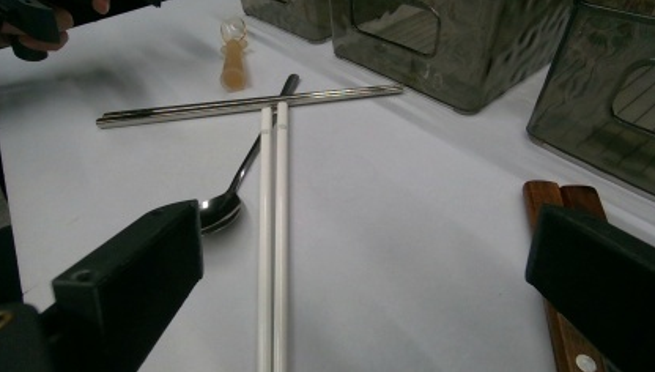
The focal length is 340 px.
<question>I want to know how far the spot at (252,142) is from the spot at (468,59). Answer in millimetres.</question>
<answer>149 millimetres</answer>
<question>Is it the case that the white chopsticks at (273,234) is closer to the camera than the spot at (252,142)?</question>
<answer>yes</answer>
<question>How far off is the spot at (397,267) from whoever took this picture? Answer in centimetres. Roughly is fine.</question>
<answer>16 centimetres</answer>
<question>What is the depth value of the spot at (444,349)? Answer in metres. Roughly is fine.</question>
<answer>0.13 metres</answer>
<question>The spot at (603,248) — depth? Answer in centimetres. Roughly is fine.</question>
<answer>7 centimetres</answer>
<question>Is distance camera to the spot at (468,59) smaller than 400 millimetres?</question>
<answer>yes</answer>
